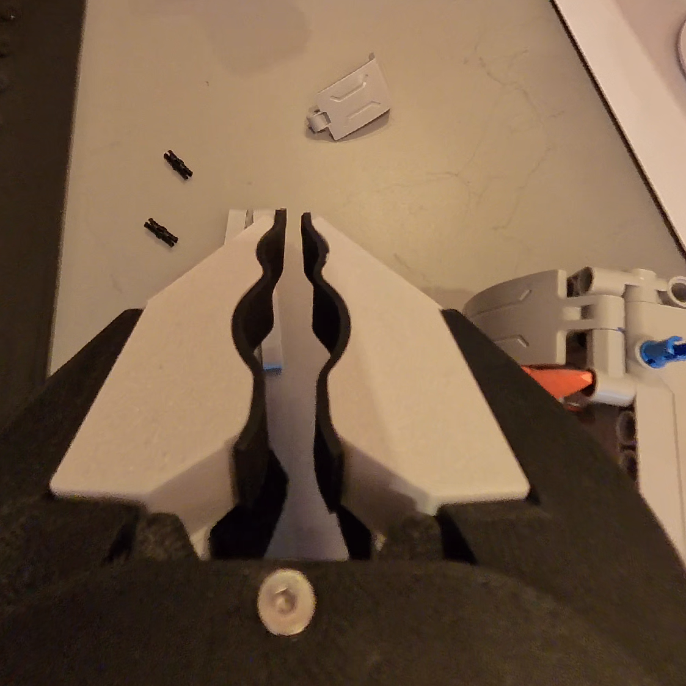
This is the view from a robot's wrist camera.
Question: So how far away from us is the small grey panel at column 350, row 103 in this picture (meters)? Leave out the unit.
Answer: 0.215

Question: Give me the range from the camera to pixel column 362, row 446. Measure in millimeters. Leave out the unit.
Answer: 74

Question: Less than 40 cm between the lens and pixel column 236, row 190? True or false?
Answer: true

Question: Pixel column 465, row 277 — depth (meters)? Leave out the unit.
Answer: 0.220

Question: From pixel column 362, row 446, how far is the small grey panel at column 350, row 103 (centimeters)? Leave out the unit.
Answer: 19.0

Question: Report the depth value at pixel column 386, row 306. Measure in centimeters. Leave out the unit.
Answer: 9.7

